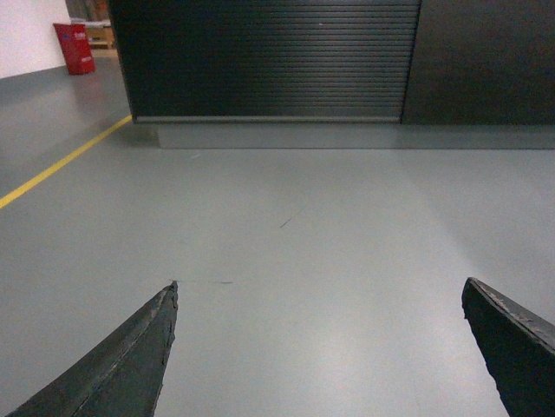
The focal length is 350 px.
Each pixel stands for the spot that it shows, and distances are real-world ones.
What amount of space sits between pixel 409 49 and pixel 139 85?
1.248 m

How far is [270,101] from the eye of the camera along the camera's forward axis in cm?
165.9

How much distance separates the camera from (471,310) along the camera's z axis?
94 millimetres

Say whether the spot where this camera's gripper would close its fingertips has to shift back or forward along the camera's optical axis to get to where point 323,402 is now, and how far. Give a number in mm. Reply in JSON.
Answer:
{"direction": "forward", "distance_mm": 571}

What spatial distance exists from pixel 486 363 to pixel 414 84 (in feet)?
5.629

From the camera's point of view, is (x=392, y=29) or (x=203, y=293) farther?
(x=392, y=29)

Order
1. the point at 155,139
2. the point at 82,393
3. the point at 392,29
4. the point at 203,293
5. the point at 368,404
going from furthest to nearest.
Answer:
the point at 155,139 > the point at 392,29 > the point at 203,293 > the point at 368,404 > the point at 82,393

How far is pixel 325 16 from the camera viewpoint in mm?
1478

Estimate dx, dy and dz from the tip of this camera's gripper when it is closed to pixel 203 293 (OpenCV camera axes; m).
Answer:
(-0.222, 0.181, 0.819)

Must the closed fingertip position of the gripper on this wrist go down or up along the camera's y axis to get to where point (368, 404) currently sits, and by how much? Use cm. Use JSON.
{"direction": "down", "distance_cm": 33.9}

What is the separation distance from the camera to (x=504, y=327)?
8.1cm

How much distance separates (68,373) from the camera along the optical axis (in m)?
0.070

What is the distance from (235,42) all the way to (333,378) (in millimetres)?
1408

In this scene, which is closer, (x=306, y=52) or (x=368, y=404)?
(x=368, y=404)

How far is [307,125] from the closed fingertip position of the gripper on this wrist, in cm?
172.6

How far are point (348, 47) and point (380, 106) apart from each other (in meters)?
0.308

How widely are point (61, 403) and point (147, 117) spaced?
1.844m

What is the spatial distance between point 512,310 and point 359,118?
5.557ft

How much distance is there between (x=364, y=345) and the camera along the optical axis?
2.556ft

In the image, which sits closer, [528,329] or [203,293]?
[528,329]

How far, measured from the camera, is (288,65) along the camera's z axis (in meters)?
1.578

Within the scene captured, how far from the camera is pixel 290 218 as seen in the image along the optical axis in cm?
123.9

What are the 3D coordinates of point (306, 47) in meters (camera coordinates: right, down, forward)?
(0.098, -0.744, 1.538)

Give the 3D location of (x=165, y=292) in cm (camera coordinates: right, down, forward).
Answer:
(-3.3, 2.2, 9.8)

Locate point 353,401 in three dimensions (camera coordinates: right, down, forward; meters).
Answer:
(0.133, 0.358, 0.672)

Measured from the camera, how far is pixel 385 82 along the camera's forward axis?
160.4 cm

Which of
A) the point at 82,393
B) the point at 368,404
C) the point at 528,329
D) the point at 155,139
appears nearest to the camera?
the point at 82,393
